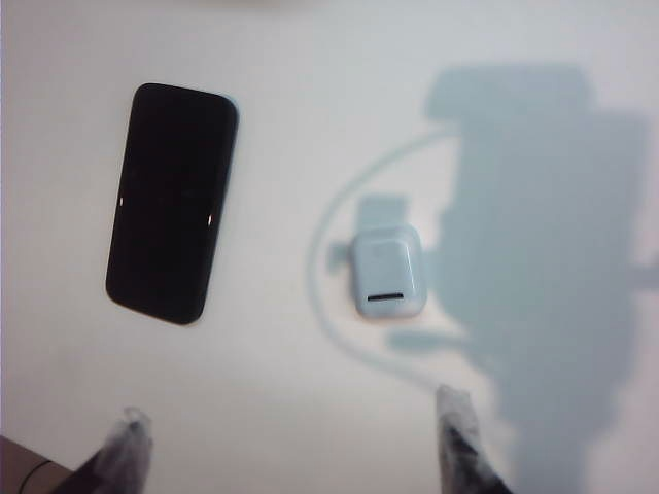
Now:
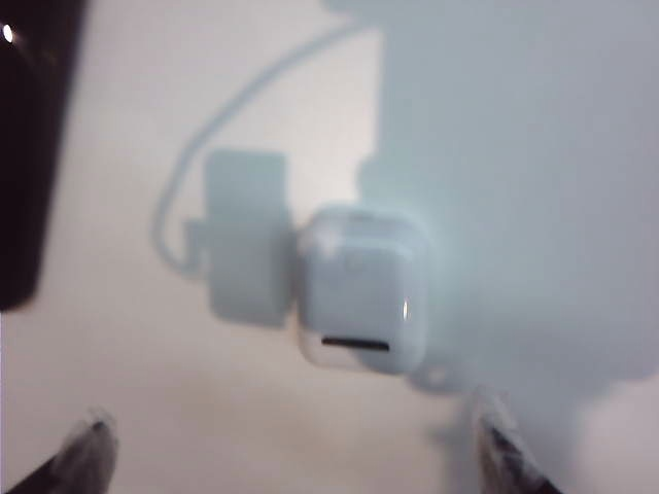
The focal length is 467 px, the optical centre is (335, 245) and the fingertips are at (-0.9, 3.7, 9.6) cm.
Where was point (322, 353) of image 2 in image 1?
[368, 306]
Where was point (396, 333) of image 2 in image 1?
[406, 287]
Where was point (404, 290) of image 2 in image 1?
[406, 263]
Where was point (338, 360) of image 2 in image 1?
[376, 309]
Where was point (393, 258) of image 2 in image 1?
[397, 246]
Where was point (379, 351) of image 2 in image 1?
[398, 299]
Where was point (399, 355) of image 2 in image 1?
[409, 300]
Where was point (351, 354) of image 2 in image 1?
[383, 304]
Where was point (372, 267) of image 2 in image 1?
[387, 252]
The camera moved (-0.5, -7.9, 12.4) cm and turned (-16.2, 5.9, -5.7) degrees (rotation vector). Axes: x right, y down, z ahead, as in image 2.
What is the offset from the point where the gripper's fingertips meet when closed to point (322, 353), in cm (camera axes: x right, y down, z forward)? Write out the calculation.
In image 1: (368, 306)
Lens distortion: small
Corrected for the turn = (368, 306) rotated by (16.2, -5.9, 5.7) degrees = (320, 174)
Disparity in y = 174 - 353 = -179 px
Pixels from centre = 174 - 245 = -71 px
Depth = (focal length · move down - pixels from centre · move ahead) / disparity = (467 · (-7.9) - (-71) · 12.4) / (-179) = (-3689.3 - (-880.4)) / (-179) = -2808.9 / (-179) = 15.7 cm
Right of the camera = (x - centre x) · depth / focal length = (322 - 335) · 15.7 / 467 = -0.4 cm
Down from the camera = (y - centre y) · depth / focal length = (353 - 245) · 15.7 / 467 = 3.6 cm
Offset = (right, down, depth) - fingertips = (-0.4, 3.6, 15.7) - (-0.9, 3.7, 9.6) = (0.5, -0.1, 6.1) cm
Between the fingers? no
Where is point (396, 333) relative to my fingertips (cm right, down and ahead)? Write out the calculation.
In image 1: (406, 287)
Lens distortion: small
Corrected for the turn = (406, 287) rotated by (16.2, -5.9, 5.7) degrees = (360, 159)
Disparity in y = 159 - 333 = -174 px
Pixels from centre = 159 - 245 = -86 px
Depth = (focal length · move down - pixels from centre · move ahead) / disparity = (467 · (-7.9) - (-86) · 12.4) / (-174) = (-3689.3 - (-1066.4)) / (-174) = -2622.9 / (-174) = 15.1 cm
Right of the camera = (x - centre x) · depth / focal length = (396 - 335) · 15.1 / 467 = 2.0 cm
Down from the camera = (y - centre y) · depth / focal length = (333 - 245) · 15.1 / 467 = 2.8 cm
Offset = (right, down, depth) - fingertips = (2.0, 2.8, 15.1) - (-0.9, 3.7, 9.6) = (2.9, -0.9, 5.5) cm
Between the fingers? no
